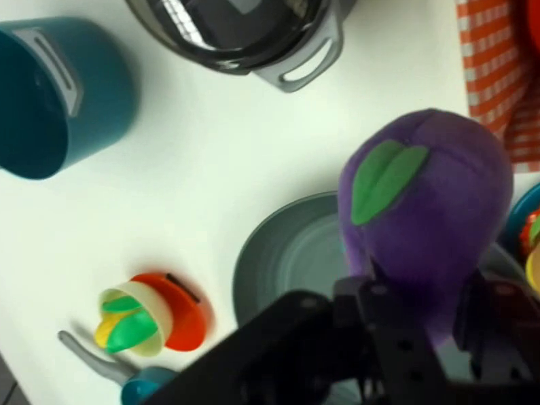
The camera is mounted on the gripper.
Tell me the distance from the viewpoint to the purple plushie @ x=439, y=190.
Roughly 4.9 inches.
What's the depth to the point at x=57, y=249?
I'd estimate 22.2 inches.
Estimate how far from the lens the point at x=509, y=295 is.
Its depth is about 4.7 inches.
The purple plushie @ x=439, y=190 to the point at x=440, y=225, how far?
About 0.4 inches.
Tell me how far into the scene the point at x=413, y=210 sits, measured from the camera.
Roughly 4.9 inches from the viewpoint.
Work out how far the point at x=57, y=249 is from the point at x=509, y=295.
Straight line: 20.9 inches.
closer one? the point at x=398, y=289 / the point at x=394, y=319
The nearer one is the point at x=394, y=319.
